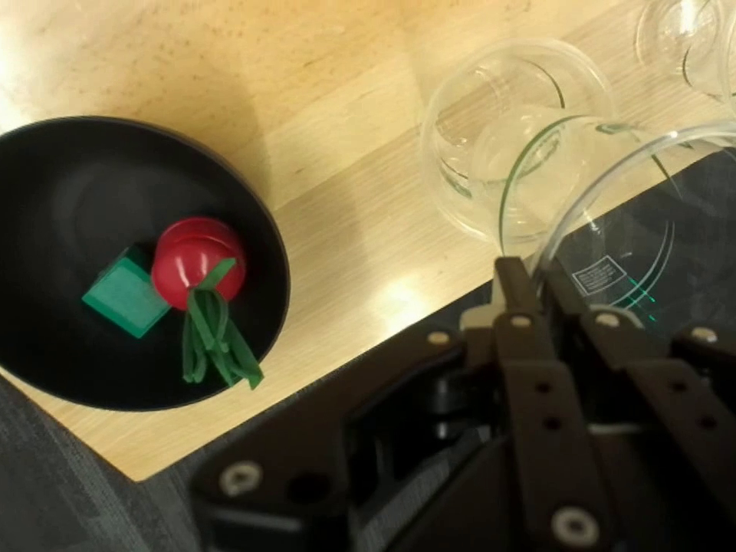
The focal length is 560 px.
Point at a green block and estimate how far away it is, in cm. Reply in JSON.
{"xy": [121, 296], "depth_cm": 34.7}
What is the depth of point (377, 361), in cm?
11.0
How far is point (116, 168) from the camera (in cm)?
34.0
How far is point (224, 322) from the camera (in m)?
0.31
